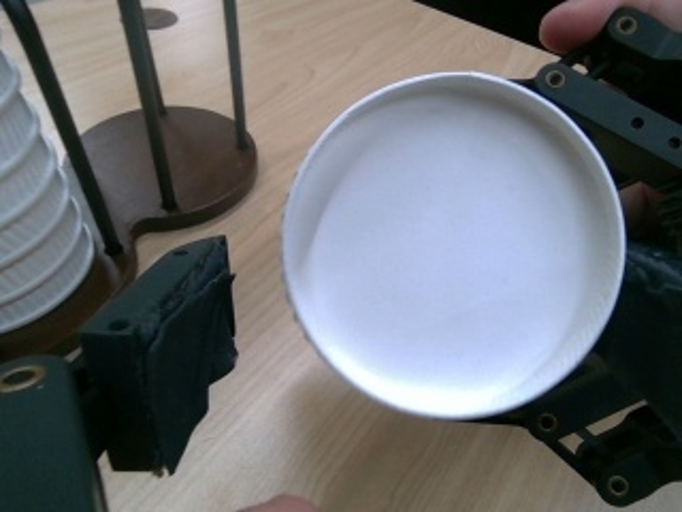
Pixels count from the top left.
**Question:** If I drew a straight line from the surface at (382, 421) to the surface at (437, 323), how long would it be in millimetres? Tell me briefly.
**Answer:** Around 118 millimeters, point to point.

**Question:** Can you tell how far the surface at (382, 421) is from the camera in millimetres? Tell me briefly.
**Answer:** Estimated at 190 millimeters.

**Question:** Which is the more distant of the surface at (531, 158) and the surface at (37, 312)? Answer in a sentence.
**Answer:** That's the surface at (37, 312).

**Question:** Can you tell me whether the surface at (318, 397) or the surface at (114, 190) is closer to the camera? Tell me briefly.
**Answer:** The surface at (318, 397), it seems.

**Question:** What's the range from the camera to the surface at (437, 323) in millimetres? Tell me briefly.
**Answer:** 86 millimeters.

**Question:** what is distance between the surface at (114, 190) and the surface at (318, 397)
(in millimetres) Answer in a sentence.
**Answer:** The distance is about 157 millimeters.

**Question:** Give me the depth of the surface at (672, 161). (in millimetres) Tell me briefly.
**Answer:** Roughly 108 millimeters from the viewpoint.

